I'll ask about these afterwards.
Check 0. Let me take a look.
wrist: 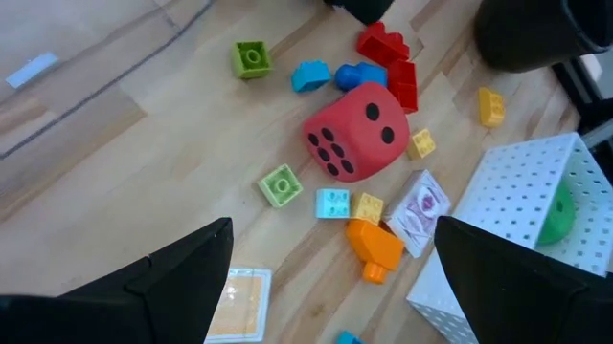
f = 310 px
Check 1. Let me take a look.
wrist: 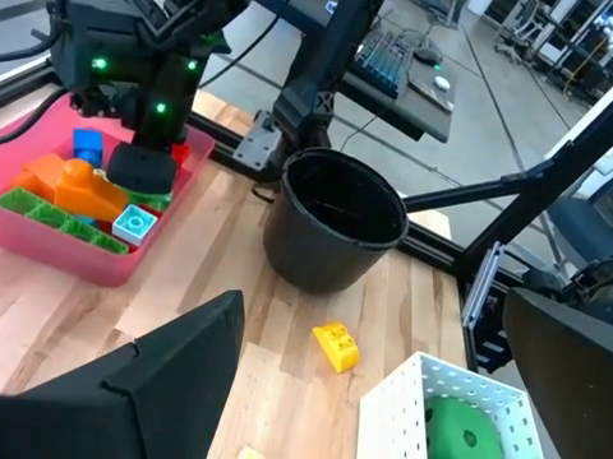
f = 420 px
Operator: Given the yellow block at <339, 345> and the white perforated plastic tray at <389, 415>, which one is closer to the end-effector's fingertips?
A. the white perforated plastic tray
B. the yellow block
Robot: A. the white perforated plastic tray
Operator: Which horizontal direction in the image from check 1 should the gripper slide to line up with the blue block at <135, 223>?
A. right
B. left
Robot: B. left
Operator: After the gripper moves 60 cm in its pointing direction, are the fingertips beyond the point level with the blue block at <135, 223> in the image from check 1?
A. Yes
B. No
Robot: A. Yes
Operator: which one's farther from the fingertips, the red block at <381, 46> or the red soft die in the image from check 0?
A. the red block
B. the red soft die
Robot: A. the red block
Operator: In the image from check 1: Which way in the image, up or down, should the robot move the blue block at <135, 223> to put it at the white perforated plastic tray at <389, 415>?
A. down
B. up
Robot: A. down
